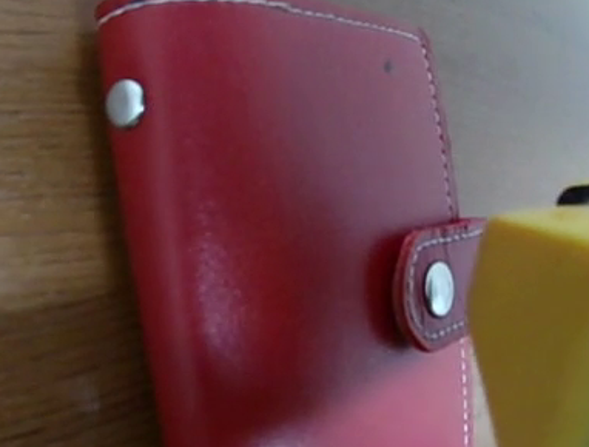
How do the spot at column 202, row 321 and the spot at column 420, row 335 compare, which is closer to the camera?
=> the spot at column 202, row 321
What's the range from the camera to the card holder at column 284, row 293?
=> 9.4 centimeters
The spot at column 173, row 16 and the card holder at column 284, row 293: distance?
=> 4.3 centimeters
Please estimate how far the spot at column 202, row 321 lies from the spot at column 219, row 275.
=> 0.7 centimeters
